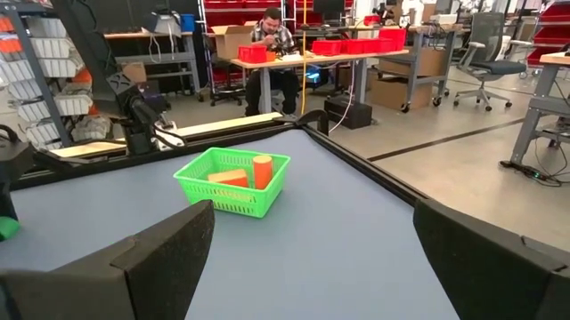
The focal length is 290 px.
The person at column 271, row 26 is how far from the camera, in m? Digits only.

2.729

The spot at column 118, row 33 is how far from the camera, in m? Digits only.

3.535

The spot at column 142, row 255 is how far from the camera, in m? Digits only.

0.063

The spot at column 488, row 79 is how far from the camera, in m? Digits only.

3.299

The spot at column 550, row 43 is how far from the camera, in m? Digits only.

4.102

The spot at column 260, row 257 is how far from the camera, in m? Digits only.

0.346

